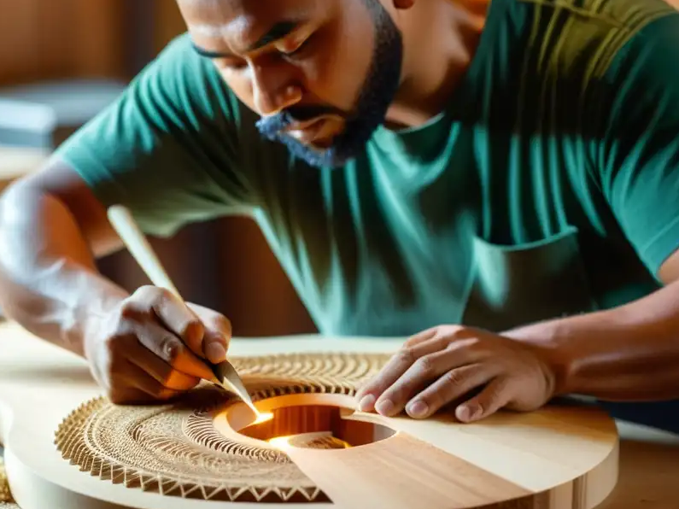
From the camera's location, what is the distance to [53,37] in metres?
3.57

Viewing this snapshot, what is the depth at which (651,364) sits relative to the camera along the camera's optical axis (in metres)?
1.52

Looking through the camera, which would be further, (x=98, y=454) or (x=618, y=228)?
(x=618, y=228)

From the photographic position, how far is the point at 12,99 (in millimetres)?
3183

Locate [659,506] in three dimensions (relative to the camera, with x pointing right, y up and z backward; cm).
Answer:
(32, -25, -131)

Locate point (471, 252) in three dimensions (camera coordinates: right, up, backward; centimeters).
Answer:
(18, 0, -185)

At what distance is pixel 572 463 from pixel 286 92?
57 centimetres

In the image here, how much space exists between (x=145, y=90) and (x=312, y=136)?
41cm

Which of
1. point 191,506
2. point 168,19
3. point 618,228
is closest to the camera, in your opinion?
point 191,506

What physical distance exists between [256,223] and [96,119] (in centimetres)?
164

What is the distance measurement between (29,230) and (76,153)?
184mm

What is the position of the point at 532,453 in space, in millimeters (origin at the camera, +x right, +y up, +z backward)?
(193, -199, -1323)

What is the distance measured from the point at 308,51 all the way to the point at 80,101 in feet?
5.58

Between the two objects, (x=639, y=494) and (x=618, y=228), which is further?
(x=618, y=228)

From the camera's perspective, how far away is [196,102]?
197 cm

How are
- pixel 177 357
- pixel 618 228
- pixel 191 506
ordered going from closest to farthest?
1. pixel 191 506
2. pixel 177 357
3. pixel 618 228

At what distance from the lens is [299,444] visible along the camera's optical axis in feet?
4.85

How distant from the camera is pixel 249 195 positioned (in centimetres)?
205

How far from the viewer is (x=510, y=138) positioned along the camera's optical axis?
179cm

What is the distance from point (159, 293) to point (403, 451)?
37 cm

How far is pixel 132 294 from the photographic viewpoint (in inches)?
61.0

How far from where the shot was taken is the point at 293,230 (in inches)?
79.0

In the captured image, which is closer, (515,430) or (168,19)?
(515,430)
